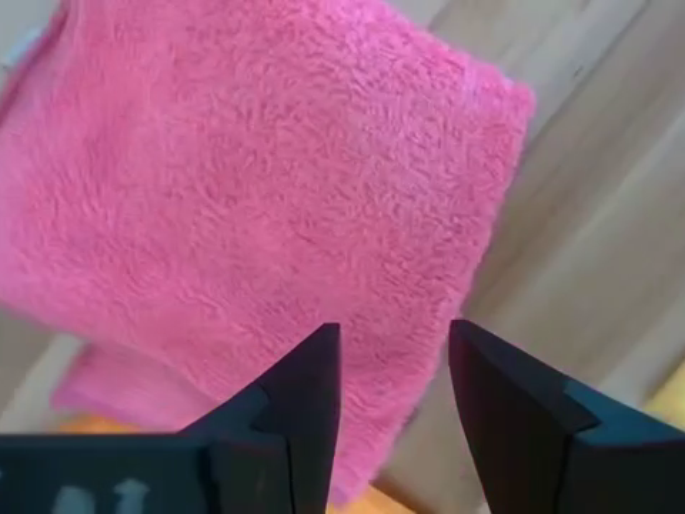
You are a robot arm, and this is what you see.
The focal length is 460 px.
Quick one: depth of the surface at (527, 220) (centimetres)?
approx. 16.5 centimetres
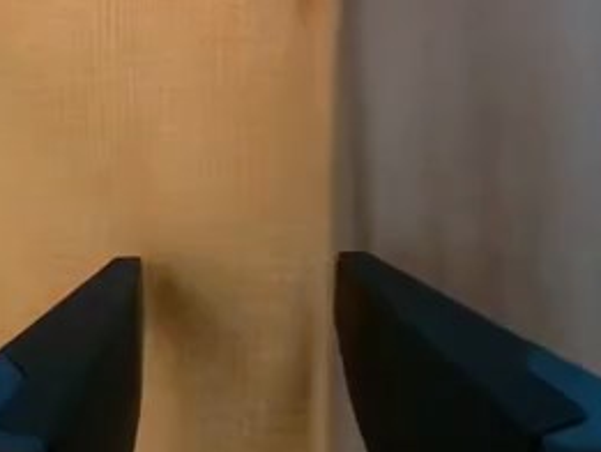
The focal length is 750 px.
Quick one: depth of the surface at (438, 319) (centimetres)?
approx. 8.7 centimetres
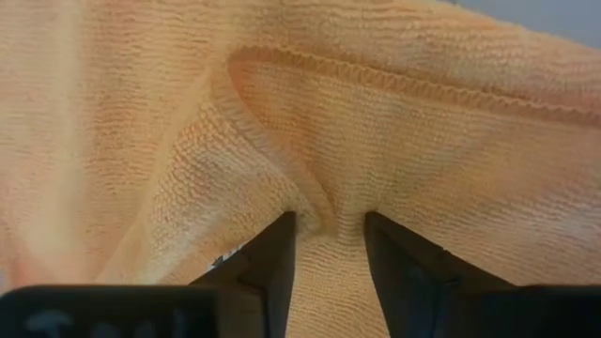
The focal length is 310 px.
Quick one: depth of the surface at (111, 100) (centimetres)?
approx. 10.1 centimetres
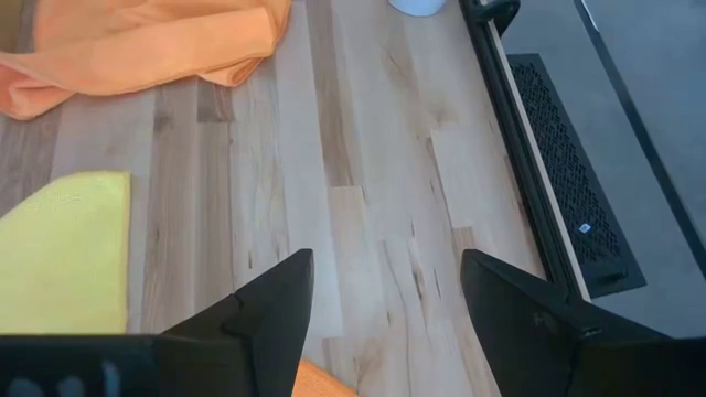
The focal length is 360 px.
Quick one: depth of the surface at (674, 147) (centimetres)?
approx. 165.7 centimetres
